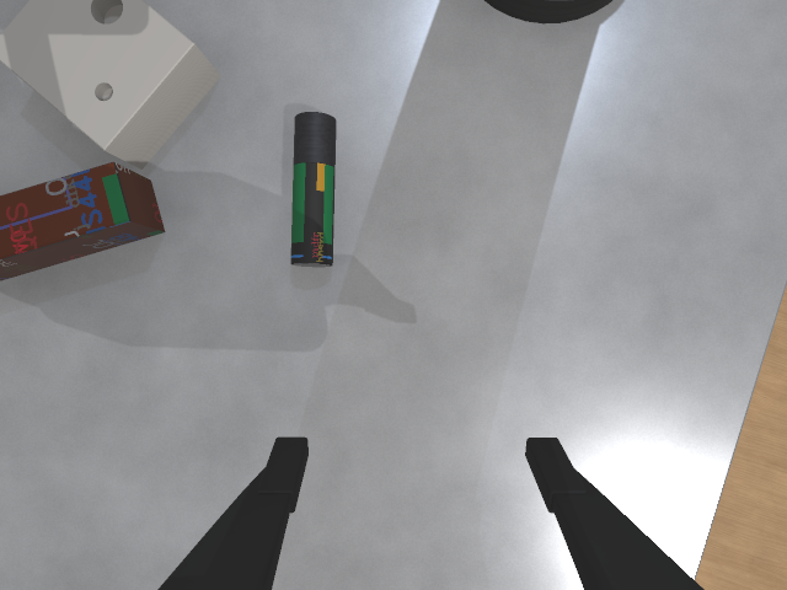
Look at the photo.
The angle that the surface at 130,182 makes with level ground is 90°.
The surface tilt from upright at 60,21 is 90°.
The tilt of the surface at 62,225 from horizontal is 0°.
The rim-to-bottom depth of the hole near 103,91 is 5 mm.
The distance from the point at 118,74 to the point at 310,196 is 91 mm.
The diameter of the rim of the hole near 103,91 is 8 mm.
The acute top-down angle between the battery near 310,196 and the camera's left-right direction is 89°.
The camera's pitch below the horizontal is 87°.
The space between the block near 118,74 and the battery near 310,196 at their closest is 44 mm.
